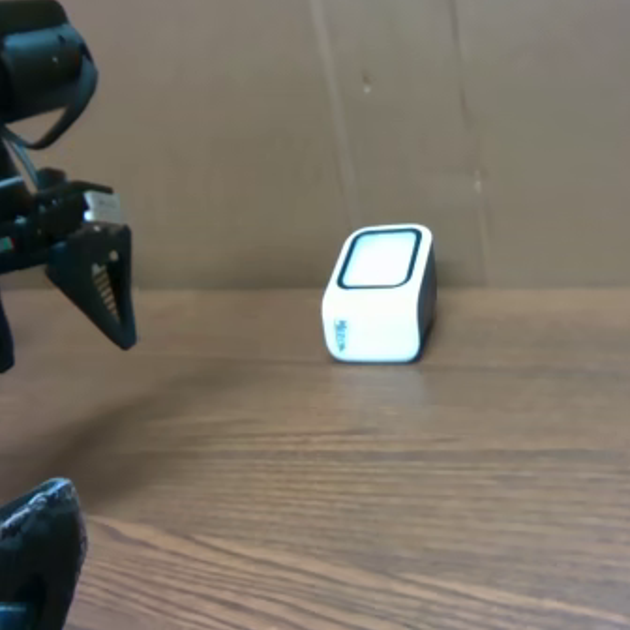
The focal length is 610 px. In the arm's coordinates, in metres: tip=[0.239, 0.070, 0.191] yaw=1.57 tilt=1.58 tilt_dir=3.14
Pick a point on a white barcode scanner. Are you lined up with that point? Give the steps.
White barcode scanner: pixel (381, 295)
Going straight down, the gripper lands: below the picture
Offset right in the picture ≈ -0.021 m
Offset up in the picture ≈ 0.412 m
Picture right, in the arm's axes = (cos(yaw), sin(yaw)) = (cos(1.57), sin(1.57)) = (0.001, 1.000)
Picture up, in the arm's axes = (-sin(yaw), cos(yaw)) = (-1.000, 0.001)
Move = offset right × picture right + offset up × picture up = -0.021 × (0.001, 1.000) + 0.412 × (-1.000, 0.001) = (-0.412, -0.021) m
Goal = tip + move = (0.239, 0.070) + (-0.412, -0.021) = (-0.173, 0.049) m
Distance to move = √((-0.412)² + (-0.021)²) = 0.413 m
Lined up (within 0.02 m)? 0.413 ≥ 0.02, so no
